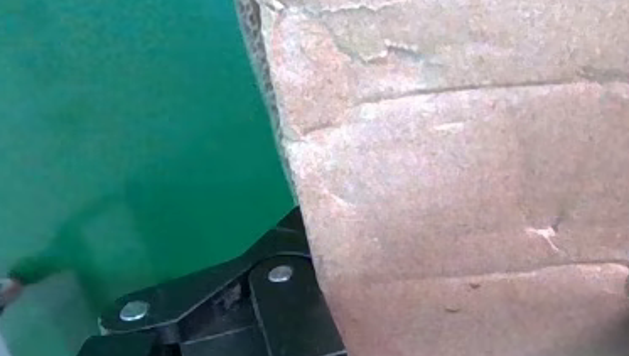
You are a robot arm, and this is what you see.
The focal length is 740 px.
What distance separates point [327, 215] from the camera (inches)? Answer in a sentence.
The distance between the lens and point [327, 215] is 4.6 inches.

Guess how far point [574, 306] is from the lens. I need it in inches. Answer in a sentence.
The estimated depth of point [574, 306] from the camera is 4.5 inches.

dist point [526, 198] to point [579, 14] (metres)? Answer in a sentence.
Taking depth into account, point [526, 198] and point [579, 14] are 0.029 metres apart.

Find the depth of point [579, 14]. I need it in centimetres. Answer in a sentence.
Point [579, 14] sits 9.3 centimetres from the camera.

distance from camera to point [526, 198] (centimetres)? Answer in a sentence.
From where the picture was taken, point [526, 198] is about 10.8 centimetres away.

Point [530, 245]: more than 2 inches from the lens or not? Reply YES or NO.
YES

